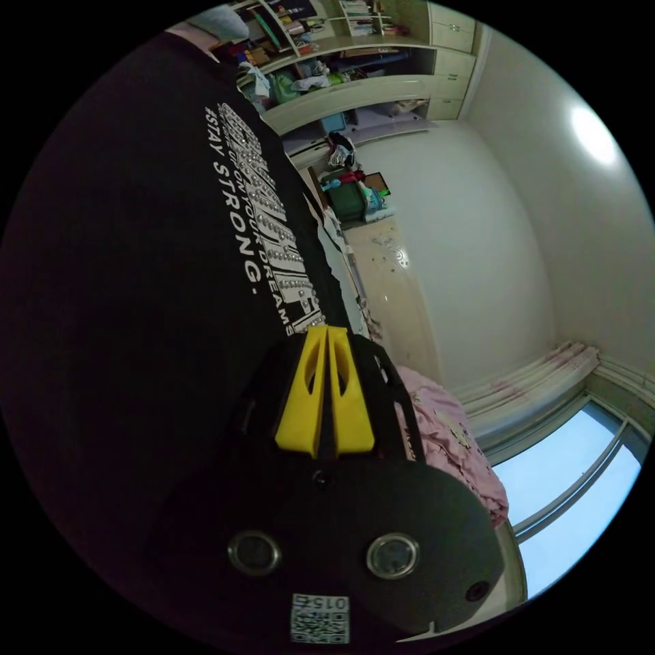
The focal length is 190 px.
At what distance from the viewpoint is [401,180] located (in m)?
2.450

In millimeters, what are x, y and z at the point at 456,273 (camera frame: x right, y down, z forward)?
(2029, -980, 2606)

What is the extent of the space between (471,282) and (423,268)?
0.866m

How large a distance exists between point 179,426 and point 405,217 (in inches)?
133.92

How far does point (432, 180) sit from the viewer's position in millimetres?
2324

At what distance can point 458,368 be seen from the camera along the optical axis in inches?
115.01

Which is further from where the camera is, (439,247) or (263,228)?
(439,247)

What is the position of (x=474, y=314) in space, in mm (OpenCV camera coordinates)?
(2424, -330, 2675)

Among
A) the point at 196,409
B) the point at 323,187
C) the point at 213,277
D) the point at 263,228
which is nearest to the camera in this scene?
the point at 196,409

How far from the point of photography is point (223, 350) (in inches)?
7.55

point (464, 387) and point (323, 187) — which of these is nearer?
point (323, 187)

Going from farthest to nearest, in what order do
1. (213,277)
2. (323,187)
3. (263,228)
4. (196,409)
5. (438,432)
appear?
1. (323,187)
2. (438,432)
3. (263,228)
4. (213,277)
5. (196,409)

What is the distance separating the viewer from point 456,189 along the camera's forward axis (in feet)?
7.403

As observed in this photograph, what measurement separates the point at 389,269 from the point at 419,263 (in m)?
0.497

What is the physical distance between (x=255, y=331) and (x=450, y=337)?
334.9cm

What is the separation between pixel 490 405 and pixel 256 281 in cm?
382.4

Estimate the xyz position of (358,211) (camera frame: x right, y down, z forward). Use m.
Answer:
(0.414, -1.737, 2.381)

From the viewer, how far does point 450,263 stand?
2.589 m

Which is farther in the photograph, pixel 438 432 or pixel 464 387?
pixel 464 387

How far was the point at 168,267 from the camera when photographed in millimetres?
139

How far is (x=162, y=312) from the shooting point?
0.129 meters

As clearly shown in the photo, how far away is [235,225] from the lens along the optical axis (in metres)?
0.255

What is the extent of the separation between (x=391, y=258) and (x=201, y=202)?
299.6 cm
